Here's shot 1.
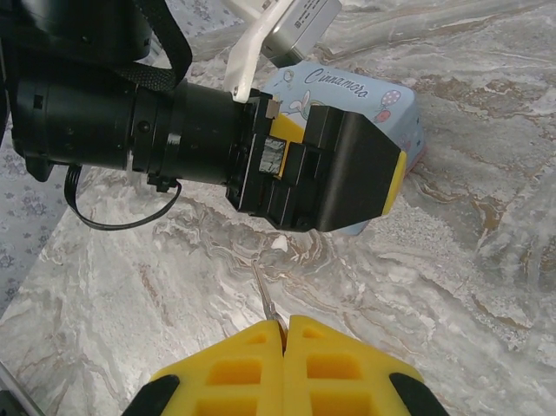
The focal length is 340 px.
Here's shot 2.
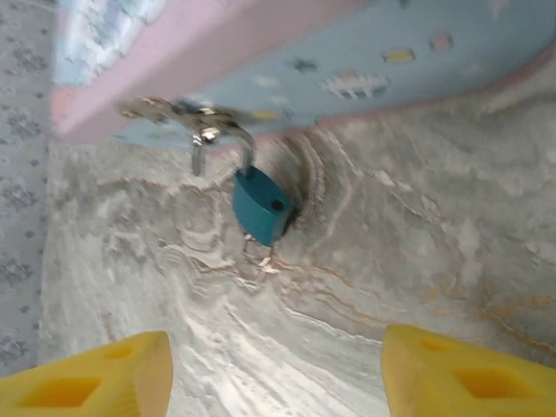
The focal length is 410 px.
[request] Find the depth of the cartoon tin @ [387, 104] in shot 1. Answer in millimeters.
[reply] The cartoon tin @ [387, 104] in shot 1 sits about 287 mm away.
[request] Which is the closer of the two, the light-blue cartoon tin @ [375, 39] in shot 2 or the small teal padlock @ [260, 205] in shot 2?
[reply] The light-blue cartoon tin is nearer the lens.
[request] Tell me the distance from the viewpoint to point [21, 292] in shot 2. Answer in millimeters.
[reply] 626 mm or so.
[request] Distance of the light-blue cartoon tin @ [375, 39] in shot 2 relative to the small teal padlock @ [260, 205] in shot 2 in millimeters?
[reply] Estimated: 82 mm.
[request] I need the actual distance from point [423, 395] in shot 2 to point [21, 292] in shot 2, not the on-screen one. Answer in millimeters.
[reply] ~703 mm
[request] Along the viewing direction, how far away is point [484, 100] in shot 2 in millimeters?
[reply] About 104 mm.
